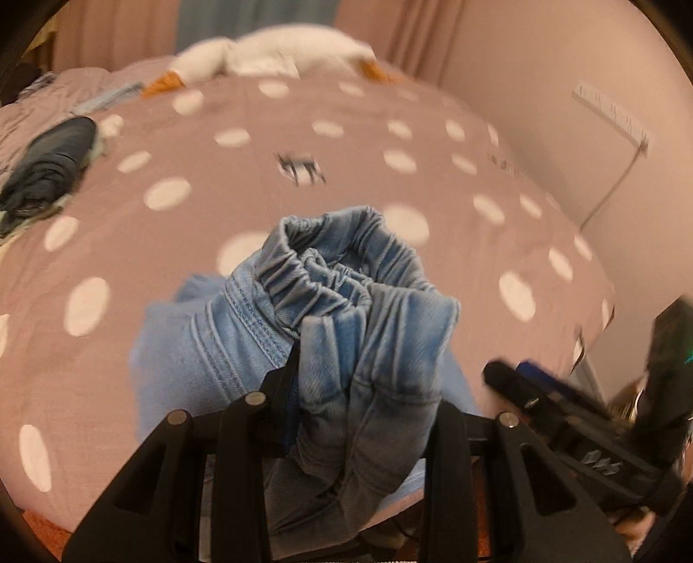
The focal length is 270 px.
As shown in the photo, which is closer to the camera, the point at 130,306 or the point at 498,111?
the point at 130,306

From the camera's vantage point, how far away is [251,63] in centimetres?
54.6

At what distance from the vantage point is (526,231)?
0.416 meters

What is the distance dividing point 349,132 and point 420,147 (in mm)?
166

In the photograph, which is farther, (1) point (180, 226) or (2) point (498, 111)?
(2) point (498, 111)

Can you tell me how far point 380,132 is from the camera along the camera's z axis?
534 mm

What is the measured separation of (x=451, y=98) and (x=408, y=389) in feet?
3.345

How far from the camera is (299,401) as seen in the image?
81 millimetres

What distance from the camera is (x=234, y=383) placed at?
116mm

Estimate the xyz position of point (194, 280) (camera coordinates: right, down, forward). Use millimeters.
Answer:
(-129, -2, 198)

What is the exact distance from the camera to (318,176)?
370mm

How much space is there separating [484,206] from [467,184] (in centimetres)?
7.4

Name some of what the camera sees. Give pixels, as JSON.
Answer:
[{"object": "dark folded garment", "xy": [48, 169]}]

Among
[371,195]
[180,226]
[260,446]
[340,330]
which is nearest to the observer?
[260,446]

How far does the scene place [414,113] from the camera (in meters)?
0.606

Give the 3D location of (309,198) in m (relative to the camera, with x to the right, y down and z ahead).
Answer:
(-0.050, -0.110, 0.332)

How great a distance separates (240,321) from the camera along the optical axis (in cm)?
12.4

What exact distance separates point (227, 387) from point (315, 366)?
0.214ft
